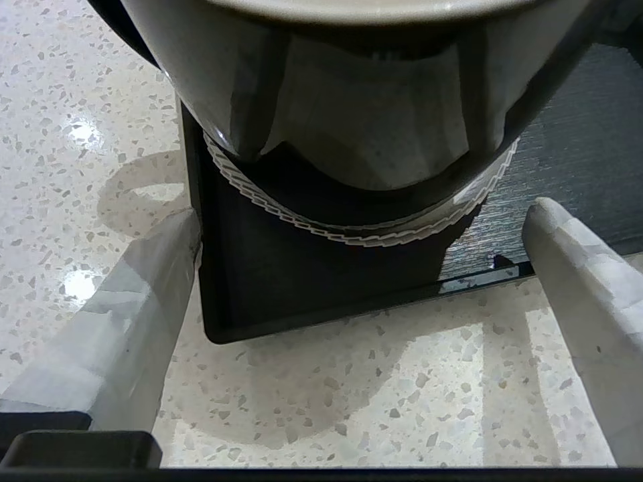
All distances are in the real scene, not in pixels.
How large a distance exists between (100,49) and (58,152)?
0.05m

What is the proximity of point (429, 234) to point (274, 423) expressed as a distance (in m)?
0.08

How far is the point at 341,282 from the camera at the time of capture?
14.2 centimetres

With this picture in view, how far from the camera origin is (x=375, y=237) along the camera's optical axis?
5.36 inches

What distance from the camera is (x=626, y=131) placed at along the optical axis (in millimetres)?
160

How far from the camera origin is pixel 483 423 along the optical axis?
0.13m

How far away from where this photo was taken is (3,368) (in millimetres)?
146

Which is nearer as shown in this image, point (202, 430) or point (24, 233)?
point (202, 430)

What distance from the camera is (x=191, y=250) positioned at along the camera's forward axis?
0.13 metres

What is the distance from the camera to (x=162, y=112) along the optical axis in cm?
17.9

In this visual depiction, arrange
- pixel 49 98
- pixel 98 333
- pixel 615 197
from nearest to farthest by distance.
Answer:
pixel 98 333
pixel 615 197
pixel 49 98

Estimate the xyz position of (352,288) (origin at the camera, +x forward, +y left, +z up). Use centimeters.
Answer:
(14.2, -1.0, -1.5)

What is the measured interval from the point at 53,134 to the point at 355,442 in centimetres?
16.8

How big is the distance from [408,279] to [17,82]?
0.624 feet

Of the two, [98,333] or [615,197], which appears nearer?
[98,333]

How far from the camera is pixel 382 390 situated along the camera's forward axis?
5.23 inches

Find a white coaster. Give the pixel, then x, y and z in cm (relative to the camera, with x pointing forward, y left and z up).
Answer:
(361,235), at (13.6, -1.2, 0.1)

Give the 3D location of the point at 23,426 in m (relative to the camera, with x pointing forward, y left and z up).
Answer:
(0.071, 0.049, -0.031)
